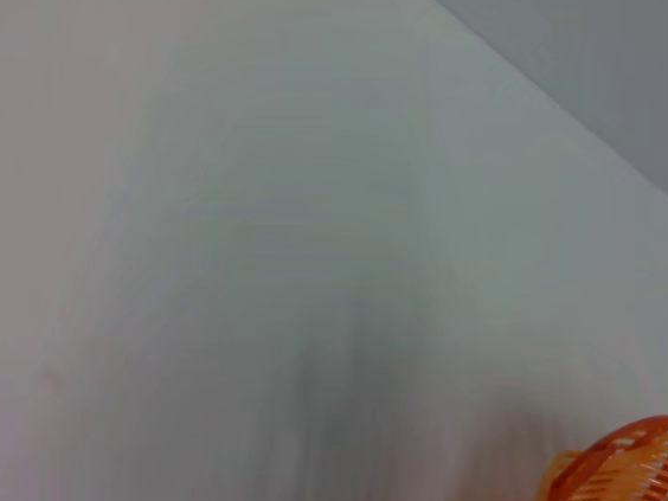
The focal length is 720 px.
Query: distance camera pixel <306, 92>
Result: approx. 244 millimeters
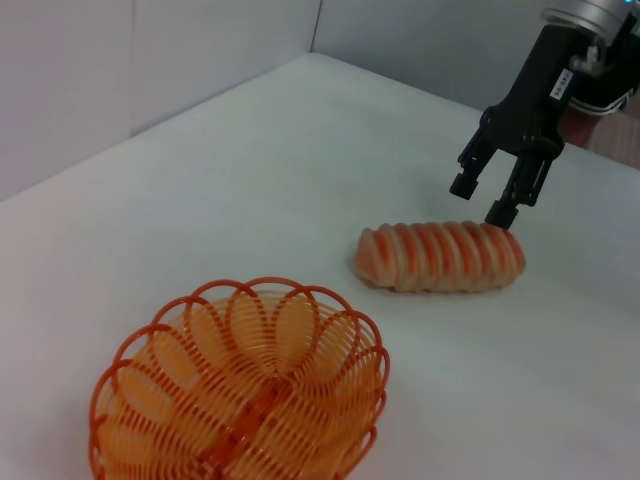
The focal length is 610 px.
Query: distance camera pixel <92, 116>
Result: approx. 502 millimeters
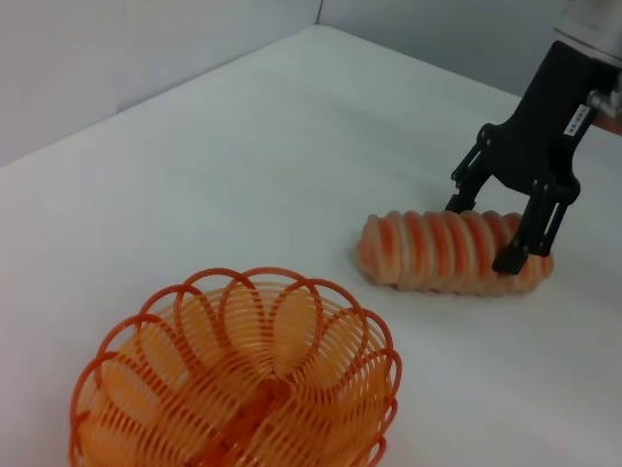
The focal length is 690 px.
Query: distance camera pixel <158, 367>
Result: approx. 332 millimeters
